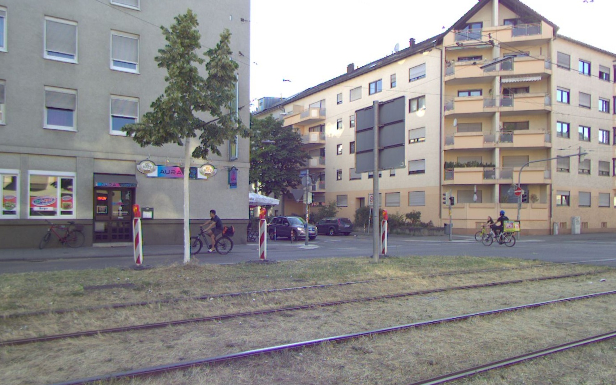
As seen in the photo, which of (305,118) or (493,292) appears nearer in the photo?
(493,292)

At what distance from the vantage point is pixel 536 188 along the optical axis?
37.3m

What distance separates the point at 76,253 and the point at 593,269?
1559 cm

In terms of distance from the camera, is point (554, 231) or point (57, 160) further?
point (554, 231)

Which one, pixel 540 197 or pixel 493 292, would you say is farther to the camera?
pixel 540 197

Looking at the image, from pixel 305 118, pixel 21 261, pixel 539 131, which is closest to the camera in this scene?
pixel 21 261

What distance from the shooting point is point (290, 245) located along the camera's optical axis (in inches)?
802

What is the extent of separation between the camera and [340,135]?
49.9 m

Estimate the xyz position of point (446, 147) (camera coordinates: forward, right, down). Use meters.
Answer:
(37.98, 11.65, -3.66)

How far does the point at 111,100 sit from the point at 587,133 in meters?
39.8

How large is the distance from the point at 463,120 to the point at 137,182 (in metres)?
29.0

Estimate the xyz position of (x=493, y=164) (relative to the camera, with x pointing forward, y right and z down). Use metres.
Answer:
(36.12, 14.77, -2.12)

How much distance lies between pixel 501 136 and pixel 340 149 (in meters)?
18.1

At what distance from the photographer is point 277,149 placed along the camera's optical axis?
46589 mm

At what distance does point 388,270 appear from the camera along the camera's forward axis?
10.3 metres

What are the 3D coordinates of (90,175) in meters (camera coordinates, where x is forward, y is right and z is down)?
(18.15, -9.14, -0.70)

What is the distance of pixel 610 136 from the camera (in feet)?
140

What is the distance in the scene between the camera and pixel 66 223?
57.2 ft

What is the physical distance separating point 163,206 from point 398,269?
507 inches

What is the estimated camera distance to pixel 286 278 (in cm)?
882

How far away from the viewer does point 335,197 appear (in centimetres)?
4769

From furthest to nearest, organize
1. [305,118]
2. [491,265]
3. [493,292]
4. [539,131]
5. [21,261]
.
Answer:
[305,118]
[539,131]
[21,261]
[491,265]
[493,292]

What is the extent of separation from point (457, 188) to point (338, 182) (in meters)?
14.7
